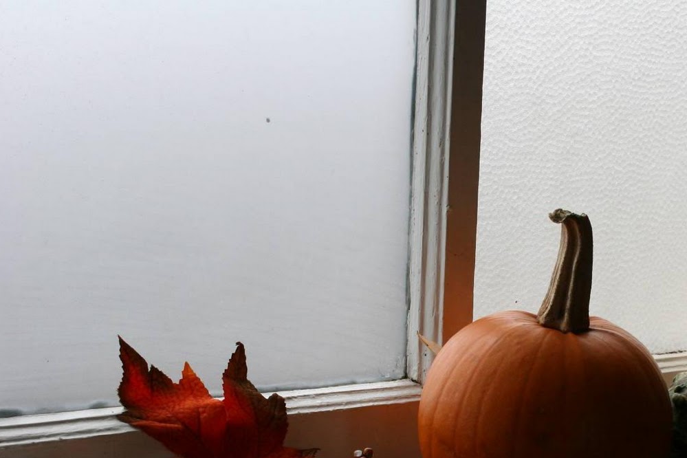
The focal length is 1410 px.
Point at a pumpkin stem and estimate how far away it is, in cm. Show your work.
Pixel: (571, 276)
Opposite edges: (564, 331), (576, 214)
Apparent size = √((576 − 564)² + (331 − 214)²) = 118 px
Physical size ≈ 7.3 cm
Depth = focal length × physical size ÷ apparent size = 1410 × 7.3 ÷ 118 = 87.2 cm
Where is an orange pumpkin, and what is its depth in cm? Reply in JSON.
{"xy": [547, 410], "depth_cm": 83.8}
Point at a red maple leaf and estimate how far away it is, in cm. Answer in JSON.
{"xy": [212, 423], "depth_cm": 86.1}
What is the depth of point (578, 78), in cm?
104.6
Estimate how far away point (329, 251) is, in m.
0.959
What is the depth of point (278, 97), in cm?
91.5
